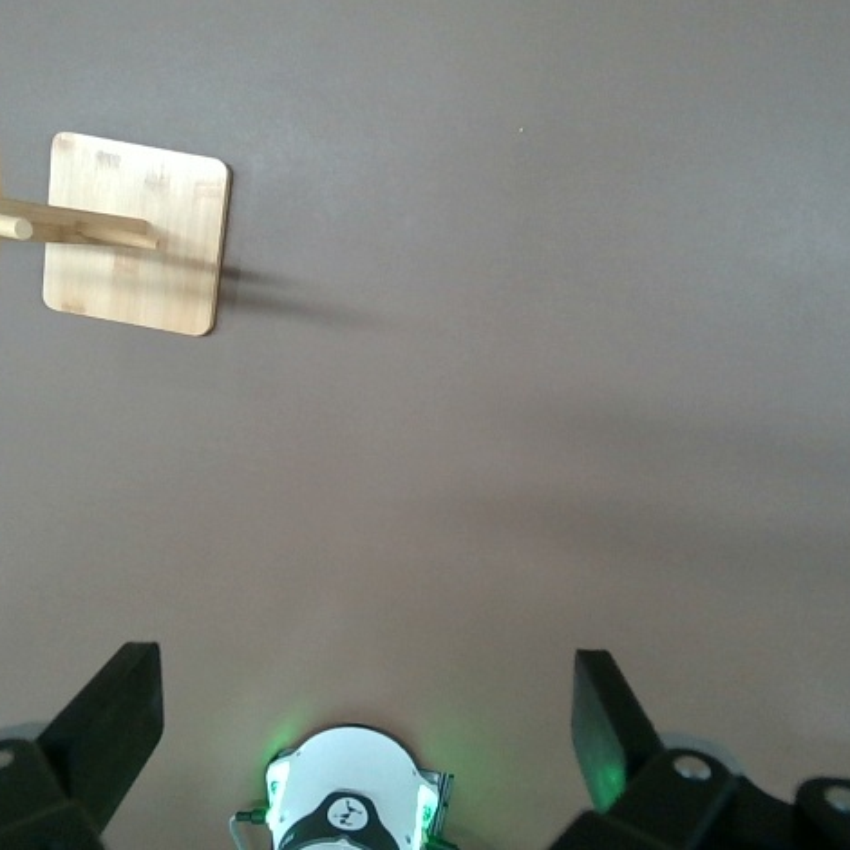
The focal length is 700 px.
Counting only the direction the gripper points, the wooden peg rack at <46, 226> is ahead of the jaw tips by 0.31 meters.
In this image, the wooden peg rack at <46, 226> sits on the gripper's left.
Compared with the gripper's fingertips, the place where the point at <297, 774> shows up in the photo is lower.
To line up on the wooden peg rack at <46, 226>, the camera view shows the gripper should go up.
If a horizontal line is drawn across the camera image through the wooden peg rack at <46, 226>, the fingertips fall below it.
